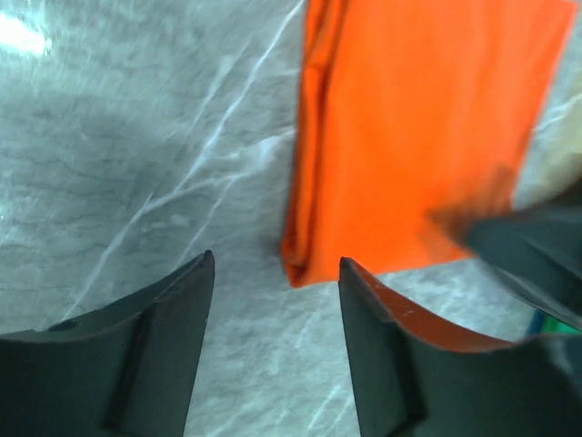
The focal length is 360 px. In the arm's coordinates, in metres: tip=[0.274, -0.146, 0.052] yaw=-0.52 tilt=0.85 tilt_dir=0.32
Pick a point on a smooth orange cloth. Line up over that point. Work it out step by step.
Smooth orange cloth: at (423, 91)
Where the gripper would land: (228, 236)
Gap right in the image ≈ 0.115 m
Gap up in the image ≈ 0.074 m
Image right, in the arm's axes = (cos(yaw), sin(yaw)) = (cos(-0.52), sin(-0.52)) = (0.868, -0.497)
Image up, in the arm's axes = (-sin(yaw), cos(yaw)) = (0.497, 0.868)
Move = gap right * image right + gap up * image up = 0.115 * (0.868, -0.497) + 0.074 * (0.497, 0.868) = (0.137, 0.007) m
Target = tip + move = (0.274, -0.146) + (0.137, 0.007) = (0.411, -0.139) m
Length of the move = sqrt(0.137^2 + 0.007^2) = 0.137 m
Lined up to begin with (within 0.02 m)? 0.137 >= 0.02, so no
